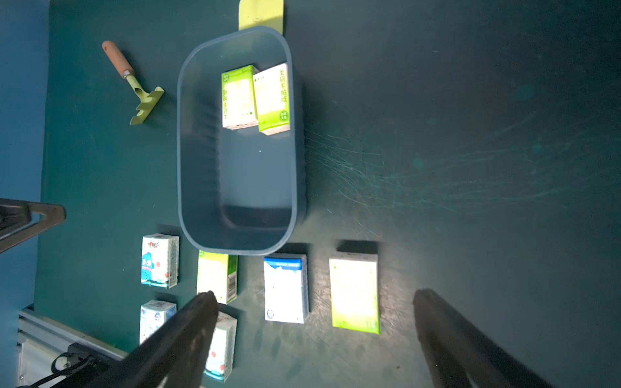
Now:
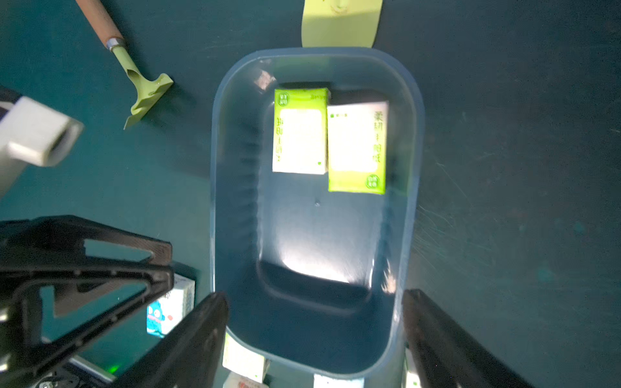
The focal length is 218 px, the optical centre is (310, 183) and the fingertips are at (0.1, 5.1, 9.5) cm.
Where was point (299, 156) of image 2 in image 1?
[238, 112]
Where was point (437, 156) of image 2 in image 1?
[332, 97]
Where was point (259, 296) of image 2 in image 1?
[221, 226]
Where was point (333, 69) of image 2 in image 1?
[253, 50]
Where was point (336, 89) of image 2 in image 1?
[260, 68]
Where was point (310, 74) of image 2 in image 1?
[240, 58]
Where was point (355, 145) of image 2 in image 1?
[270, 95]
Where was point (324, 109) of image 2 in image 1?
[251, 77]
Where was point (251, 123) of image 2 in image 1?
[209, 99]
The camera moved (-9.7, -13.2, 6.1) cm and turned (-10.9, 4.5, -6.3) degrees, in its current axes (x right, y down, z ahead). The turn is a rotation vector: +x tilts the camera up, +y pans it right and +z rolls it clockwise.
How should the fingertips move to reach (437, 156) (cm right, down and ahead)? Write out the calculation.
In image 1: (332, 97)
Lens distortion: small
Without the rotation = (332, 97) rotated by (10.9, -4.5, 6.3) degrees = (329, 48)
Disparity in x = 329 - 437 = -108 px
Pixels from centre = 329 - 310 = 19 px
Depth = (focal length * move right - pixels from centre * move ahead) / disparity = (218 * (-9.7) - 19 * 6.1) / (-108) = (-2114.6 - 115.9) / (-108) = -2230.5 / (-108) = 20.7 cm
Right of the camera ≈ 12.1 cm
Down from the camera ≈ -2.4 cm
From the fingertips = (right, down, depth) - fingertips = (12.1, -2.4, 20.7) - (0.1, 5.1, 9.5) = (12.0, -7.5, 11.2) cm
Between the fingers? no
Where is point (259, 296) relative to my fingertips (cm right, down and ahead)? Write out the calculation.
In image 1: (221, 226)
Lens distortion: small
Without the rotation = (221, 226) rotated by (10.9, -4.5, 6.3) degrees = (200, 174)
Disparity in y = 174 - 296 = -122 px
Pixels from centre = 174 - 183 = -9 px
Depth = (focal length * move down - pixels from centre * move ahead) / disparity = (218 * (-13.2) - (-9) * 6.1) / (-122) = (-2877.6 - (-54.9)) / (-122) = -2822.7 / (-122) = 23.1 cm
Right of the camera ≈ -5.4 cm
Down from the camera ≈ 11.2 cm
From the fingertips = (right, down, depth) - fingertips = (-5.4, 11.2, 23.1) - (0.1, 5.1, 9.5) = (-5.5, 6.1, 13.6) cm
Between the fingers? no
